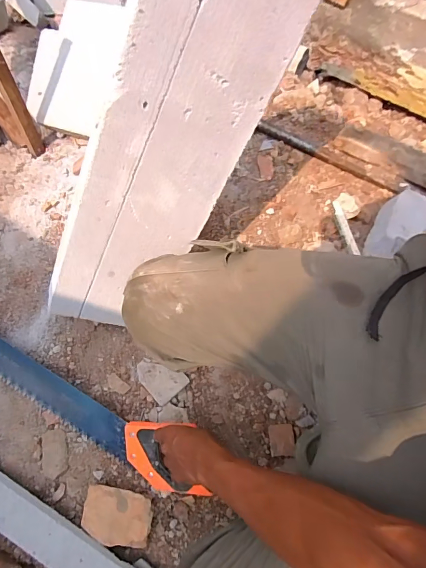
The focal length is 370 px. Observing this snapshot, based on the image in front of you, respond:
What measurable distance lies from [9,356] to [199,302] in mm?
433

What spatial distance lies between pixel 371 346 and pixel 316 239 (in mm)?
486

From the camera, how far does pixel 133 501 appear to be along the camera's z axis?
0.553 m

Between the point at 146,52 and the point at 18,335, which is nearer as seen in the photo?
the point at 146,52

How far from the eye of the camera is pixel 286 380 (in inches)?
17.43

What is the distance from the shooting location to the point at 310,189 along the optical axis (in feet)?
3.098

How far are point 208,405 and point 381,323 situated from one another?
0.372 m

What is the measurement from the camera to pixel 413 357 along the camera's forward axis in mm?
406

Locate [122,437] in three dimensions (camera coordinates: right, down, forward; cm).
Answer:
(-16.1, 27.3, 60.7)

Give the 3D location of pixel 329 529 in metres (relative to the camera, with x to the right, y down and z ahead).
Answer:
(0.088, 0.195, 0.291)

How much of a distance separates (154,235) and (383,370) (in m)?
0.362

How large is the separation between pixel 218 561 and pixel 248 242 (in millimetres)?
630

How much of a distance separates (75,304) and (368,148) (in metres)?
0.791

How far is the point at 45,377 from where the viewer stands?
2.063 ft

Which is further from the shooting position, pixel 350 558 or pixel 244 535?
pixel 244 535

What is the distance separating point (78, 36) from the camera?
80.3 centimetres

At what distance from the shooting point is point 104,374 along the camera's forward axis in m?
0.679

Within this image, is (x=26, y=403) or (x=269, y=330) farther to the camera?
(x=26, y=403)

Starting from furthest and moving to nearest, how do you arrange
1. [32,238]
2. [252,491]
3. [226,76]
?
[32,238]
[226,76]
[252,491]

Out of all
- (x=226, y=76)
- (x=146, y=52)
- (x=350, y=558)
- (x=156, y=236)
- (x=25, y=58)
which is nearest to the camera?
(x=350, y=558)

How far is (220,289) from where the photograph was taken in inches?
17.55

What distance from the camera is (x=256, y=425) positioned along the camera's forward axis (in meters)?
0.683

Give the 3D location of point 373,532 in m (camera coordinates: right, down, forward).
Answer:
(0.115, 0.186, 0.282)
